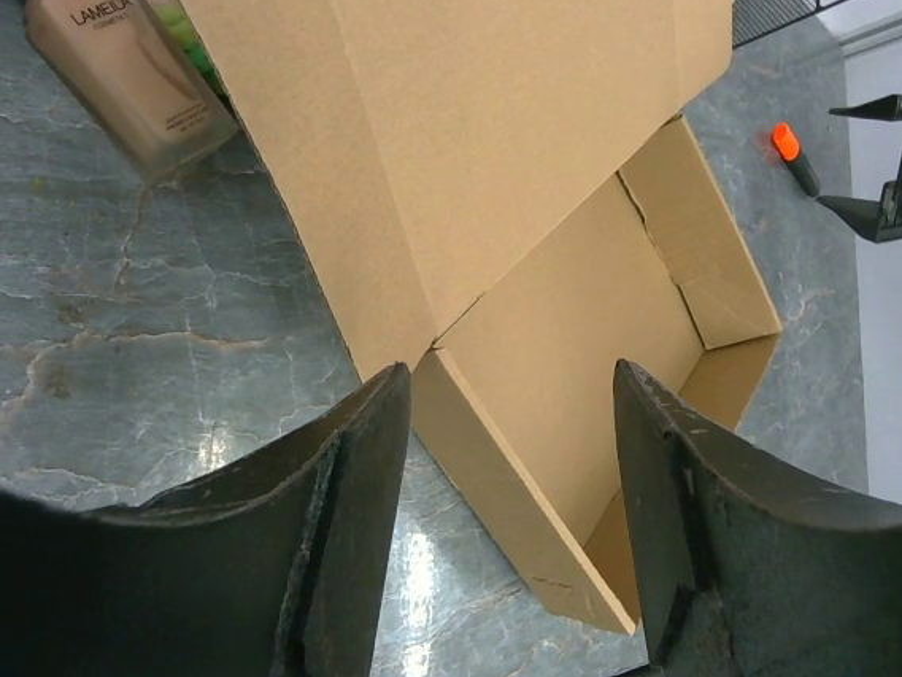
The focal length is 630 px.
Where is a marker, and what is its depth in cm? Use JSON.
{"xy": [785, 142], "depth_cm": 65.2}
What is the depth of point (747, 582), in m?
0.06
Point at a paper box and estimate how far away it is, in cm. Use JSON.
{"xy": [447, 81], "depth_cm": 23.2}
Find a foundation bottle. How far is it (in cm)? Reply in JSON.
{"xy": [89, 23], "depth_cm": 20.7}
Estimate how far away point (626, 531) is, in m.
0.38
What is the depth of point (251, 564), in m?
0.06
